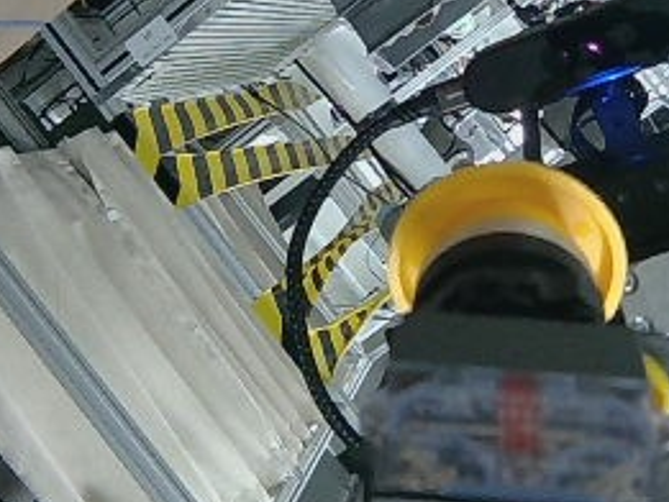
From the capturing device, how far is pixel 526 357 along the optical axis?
149 millimetres

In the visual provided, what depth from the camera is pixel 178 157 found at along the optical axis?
2382 mm

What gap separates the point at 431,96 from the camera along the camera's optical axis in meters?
0.394

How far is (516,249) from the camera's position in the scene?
17.8cm

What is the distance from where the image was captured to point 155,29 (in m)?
2.023

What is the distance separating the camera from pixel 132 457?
1.517 meters

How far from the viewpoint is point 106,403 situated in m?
1.509

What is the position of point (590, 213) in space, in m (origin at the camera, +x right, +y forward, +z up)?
(0.041, 0.190, 0.006)

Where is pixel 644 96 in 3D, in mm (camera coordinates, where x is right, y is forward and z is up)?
(94, 354, 47)

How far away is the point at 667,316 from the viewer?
0.919 ft

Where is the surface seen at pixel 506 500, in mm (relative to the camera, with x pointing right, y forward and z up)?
(19, 136, -28)

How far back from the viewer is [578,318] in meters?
0.173
